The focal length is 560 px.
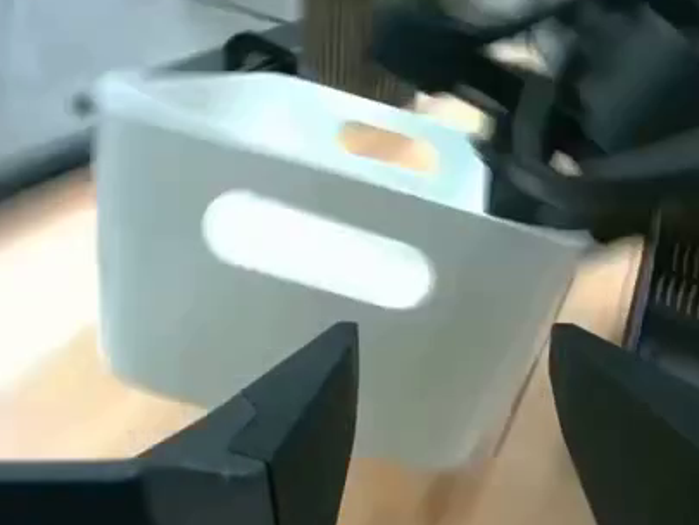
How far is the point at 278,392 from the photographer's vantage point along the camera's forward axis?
0.076 metres

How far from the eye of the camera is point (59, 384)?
1.059ft

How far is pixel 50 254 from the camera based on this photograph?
401mm

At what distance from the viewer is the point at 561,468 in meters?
0.283

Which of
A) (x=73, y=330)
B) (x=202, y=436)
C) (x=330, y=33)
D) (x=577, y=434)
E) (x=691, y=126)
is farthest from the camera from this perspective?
(x=330, y=33)

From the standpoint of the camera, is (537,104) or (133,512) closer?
(133,512)

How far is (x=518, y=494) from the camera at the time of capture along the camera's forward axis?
273 millimetres

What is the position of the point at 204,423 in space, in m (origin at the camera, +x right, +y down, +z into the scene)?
(-0.017, 0.019, 0.069)

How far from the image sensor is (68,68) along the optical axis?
9.096ft

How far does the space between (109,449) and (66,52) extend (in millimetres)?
3135

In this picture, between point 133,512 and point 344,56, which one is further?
point 344,56

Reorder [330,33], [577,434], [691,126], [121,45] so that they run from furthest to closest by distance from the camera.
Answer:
1. [121,45]
2. [330,33]
3. [691,126]
4. [577,434]

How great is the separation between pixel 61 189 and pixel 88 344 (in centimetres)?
17.1

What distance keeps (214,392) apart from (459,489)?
14.6cm

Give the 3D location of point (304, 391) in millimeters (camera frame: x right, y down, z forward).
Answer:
(-6, 17, 76)

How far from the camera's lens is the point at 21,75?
270.5 cm

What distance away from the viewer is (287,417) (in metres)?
0.069

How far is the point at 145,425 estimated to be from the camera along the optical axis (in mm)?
304

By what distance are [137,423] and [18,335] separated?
4.05 inches

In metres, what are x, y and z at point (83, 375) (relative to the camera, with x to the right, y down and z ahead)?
(-0.147, 0.063, 0.328)

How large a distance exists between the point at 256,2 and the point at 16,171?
337.1 cm

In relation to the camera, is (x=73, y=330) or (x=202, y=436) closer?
(x=202, y=436)

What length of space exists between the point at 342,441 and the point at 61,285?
344mm
